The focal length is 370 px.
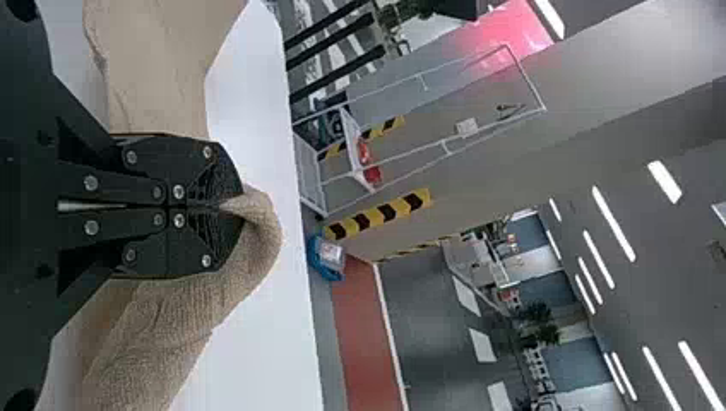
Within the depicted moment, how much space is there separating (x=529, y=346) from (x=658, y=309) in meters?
9.004

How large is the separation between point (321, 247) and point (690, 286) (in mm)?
4152

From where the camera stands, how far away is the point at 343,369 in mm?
2244

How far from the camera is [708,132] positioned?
2.290 metres

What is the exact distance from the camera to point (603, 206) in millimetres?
5800

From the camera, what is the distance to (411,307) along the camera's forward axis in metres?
3.960

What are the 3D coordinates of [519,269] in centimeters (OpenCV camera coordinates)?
(546.7, 238.2, 1341.7)

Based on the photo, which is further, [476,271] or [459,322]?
[476,271]

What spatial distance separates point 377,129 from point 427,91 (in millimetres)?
436

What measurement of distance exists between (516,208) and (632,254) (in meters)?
3.938

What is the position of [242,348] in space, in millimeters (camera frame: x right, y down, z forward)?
(-158, 181, 462)

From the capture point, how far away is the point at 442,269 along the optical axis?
6166 millimetres

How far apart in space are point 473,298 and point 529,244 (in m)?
6.651

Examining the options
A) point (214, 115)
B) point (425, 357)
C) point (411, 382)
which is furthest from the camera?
point (425, 357)

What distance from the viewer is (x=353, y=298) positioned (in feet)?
9.082

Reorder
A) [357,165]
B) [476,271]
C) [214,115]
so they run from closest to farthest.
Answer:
1. [214,115]
2. [357,165]
3. [476,271]

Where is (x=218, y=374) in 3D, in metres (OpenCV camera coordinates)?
(-0.169, 0.192, 0.416)

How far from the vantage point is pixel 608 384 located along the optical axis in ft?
40.702

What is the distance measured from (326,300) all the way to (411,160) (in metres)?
1.069

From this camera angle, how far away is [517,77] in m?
2.365

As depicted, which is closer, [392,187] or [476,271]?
[392,187]

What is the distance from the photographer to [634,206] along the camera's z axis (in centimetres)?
465.6

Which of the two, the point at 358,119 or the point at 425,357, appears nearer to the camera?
the point at 358,119
